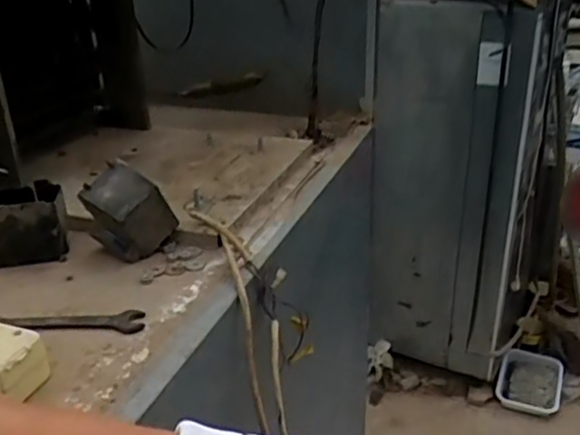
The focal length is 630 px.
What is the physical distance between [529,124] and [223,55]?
1727 mm

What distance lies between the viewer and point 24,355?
399 millimetres

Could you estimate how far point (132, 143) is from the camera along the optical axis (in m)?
0.81

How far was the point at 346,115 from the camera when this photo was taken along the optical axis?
0.92 metres

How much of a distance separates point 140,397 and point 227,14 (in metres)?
0.60

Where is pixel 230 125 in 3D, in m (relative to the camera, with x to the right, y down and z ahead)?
(-0.090, -0.139, 0.952)

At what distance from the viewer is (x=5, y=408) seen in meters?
0.32

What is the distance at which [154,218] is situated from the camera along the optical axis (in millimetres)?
556

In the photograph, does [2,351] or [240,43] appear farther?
[240,43]

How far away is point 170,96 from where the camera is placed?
3.010 ft

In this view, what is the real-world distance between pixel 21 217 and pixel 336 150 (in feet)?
1.33

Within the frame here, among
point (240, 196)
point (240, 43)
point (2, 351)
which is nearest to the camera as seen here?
point (2, 351)

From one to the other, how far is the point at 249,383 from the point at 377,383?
2.33 m

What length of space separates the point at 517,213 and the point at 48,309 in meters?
2.27

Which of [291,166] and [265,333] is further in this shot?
[291,166]

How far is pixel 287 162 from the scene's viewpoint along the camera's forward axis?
0.74 meters

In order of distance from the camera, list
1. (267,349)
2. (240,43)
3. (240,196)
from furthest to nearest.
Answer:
(240,43)
(240,196)
(267,349)

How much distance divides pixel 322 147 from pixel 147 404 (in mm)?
484

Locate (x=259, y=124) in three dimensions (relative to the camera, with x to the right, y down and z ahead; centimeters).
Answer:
(-4.5, -13.9, 94.3)

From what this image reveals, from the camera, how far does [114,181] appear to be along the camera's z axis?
0.55 m

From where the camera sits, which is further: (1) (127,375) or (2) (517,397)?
(2) (517,397)

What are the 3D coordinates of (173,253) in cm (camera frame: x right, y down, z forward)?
(-10.6, 3.3, 57.5)

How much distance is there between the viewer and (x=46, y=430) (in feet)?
1.05
